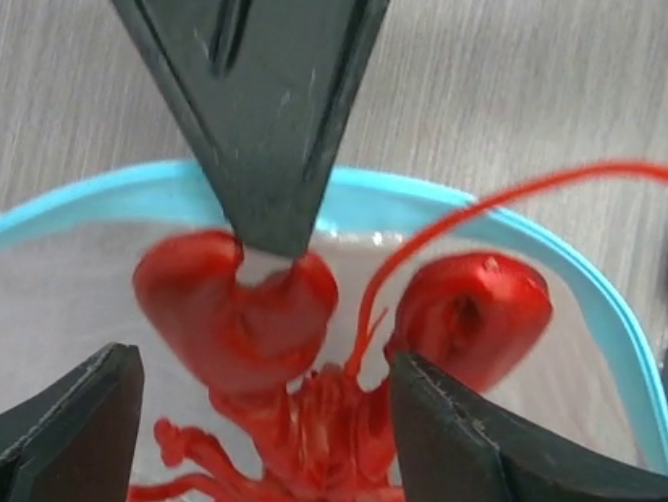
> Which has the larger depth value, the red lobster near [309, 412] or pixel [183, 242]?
The red lobster near [309, 412].
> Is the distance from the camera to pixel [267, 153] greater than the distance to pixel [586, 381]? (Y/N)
N.
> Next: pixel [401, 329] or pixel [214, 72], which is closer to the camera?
Pixel [214, 72].
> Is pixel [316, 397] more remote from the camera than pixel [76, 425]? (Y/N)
Y.
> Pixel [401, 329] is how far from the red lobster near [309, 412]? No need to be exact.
7 centimetres.
